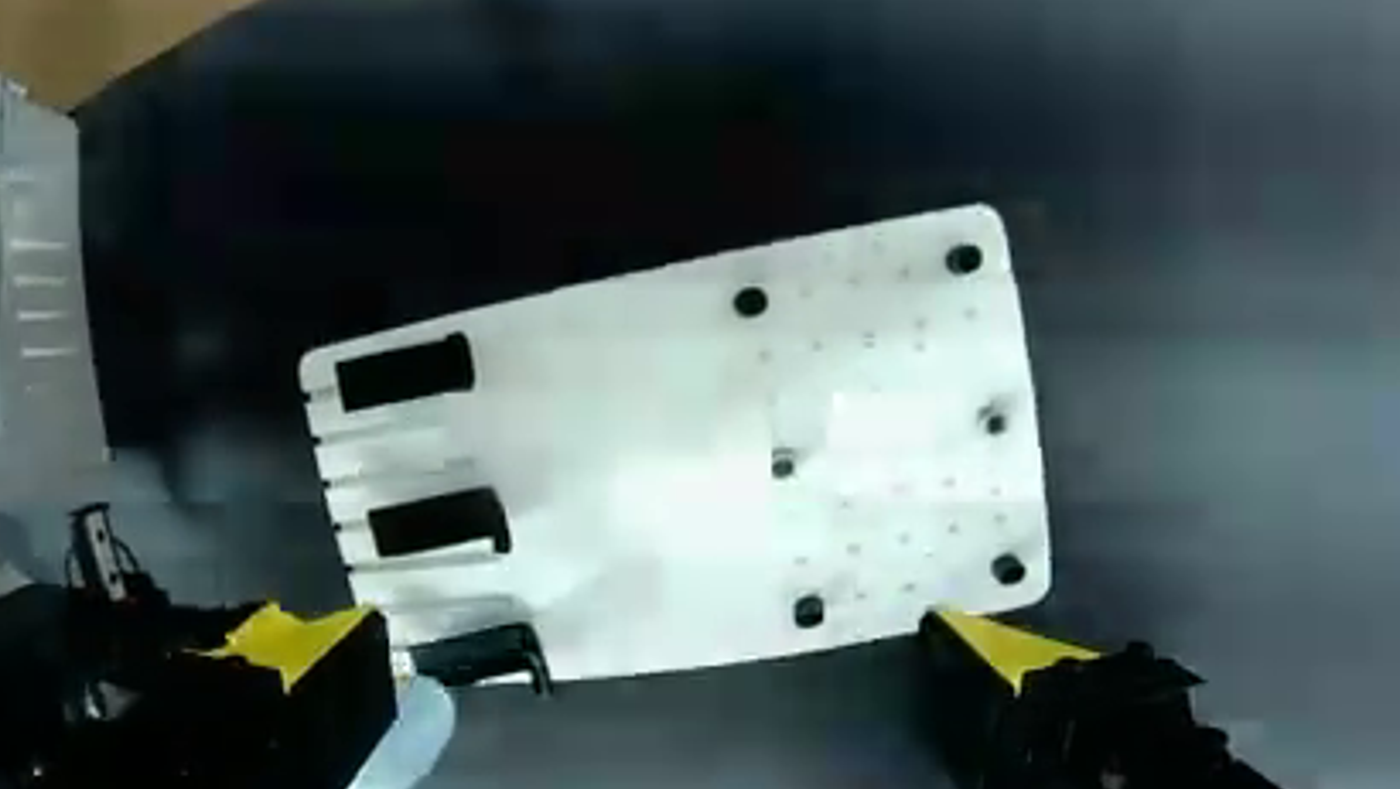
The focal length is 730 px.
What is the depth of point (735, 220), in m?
0.269
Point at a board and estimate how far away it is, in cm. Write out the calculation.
Pixel: (752, 432)
Edges: (646, 270), (722, 663)
Span in pixels = sqrt((722 - 646)**2 + (663 - 270)**2) = 400 px
True span ~ 15.8 cm
Distance = focal length * true span / span in pixels = 730 * 15.8 / 400 = 28.8 cm
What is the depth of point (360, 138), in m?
0.287
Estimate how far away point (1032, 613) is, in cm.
26.3
